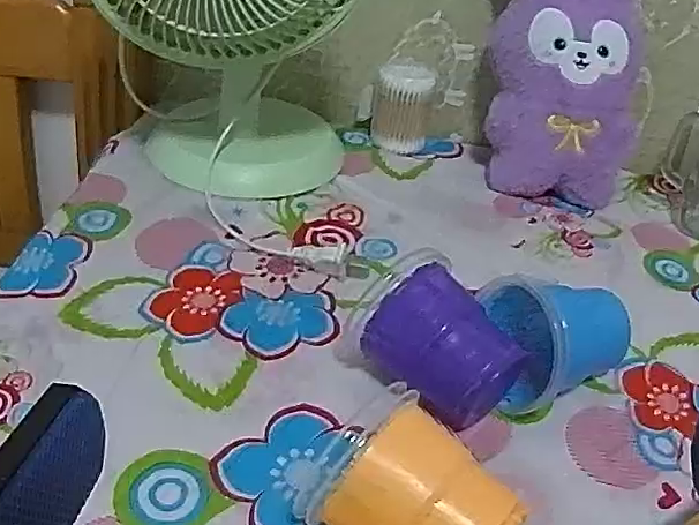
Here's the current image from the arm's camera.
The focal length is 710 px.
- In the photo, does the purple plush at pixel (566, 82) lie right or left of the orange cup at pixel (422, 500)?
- right
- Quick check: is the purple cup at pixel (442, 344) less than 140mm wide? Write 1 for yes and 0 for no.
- 1
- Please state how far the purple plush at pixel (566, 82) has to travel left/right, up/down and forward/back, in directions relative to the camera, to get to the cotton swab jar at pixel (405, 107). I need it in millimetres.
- 136mm left, 16mm down and 67mm forward
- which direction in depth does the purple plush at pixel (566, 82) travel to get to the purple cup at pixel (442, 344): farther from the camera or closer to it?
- closer
